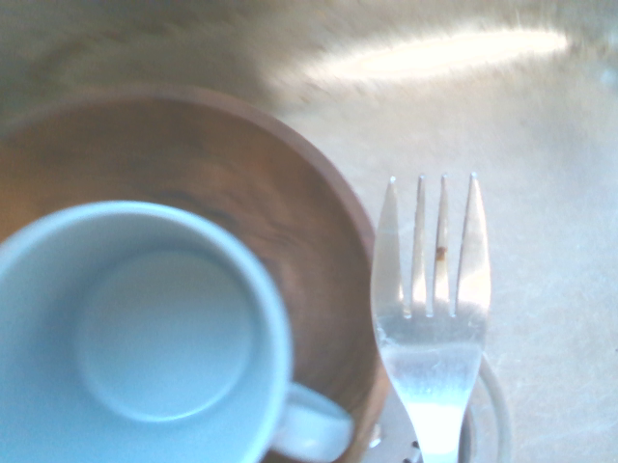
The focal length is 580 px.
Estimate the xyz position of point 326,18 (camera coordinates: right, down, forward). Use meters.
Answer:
(0.008, -0.098, 0.277)

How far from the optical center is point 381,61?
27.8 cm

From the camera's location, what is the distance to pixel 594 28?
0.279 metres

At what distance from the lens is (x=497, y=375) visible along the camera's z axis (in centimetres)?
26.6

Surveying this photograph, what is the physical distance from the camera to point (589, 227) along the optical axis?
0.274m

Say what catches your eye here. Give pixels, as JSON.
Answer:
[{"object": "glazed blue mug", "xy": [145, 328]}, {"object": "shiny steel fork", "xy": [435, 318]}]

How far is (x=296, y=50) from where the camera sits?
277 mm

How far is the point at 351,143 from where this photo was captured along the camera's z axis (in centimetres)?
27.6

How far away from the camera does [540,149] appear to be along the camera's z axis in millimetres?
277

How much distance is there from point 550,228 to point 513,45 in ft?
0.289

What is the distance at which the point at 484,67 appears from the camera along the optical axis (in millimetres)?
279

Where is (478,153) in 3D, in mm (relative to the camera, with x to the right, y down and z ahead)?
(79, -34, 276)

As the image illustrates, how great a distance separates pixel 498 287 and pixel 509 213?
0.115 feet

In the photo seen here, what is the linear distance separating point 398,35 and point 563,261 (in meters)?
0.131

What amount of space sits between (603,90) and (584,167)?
0.038 metres
